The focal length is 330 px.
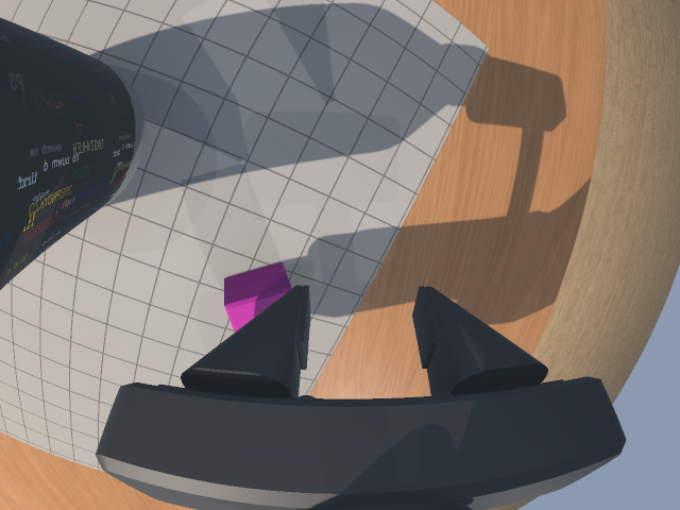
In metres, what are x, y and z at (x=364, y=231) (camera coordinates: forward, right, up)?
(0.162, 0.012, 0.012)

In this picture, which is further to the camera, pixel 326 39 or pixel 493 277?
pixel 493 277

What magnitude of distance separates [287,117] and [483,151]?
10.8 cm

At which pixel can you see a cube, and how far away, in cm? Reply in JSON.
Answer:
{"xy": [254, 292], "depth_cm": 13.0}

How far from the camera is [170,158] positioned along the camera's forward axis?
0.400 ft

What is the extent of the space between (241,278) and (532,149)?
7.22 inches

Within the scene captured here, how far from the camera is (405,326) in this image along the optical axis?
19.4 centimetres

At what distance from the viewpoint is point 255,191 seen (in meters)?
0.139

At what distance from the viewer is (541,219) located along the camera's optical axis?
20.0 centimetres

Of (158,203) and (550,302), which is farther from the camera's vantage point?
(550,302)

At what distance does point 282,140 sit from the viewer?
0.134m

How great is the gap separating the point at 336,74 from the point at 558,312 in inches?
78.46

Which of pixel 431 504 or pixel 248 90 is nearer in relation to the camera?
pixel 431 504

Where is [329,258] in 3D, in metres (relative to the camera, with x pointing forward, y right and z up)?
(0.161, -0.005, -0.002)

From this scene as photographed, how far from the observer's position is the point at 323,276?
16.4cm

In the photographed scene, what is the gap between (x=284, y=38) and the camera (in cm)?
11.7

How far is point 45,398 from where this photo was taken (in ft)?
0.448

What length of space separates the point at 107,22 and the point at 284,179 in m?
0.107
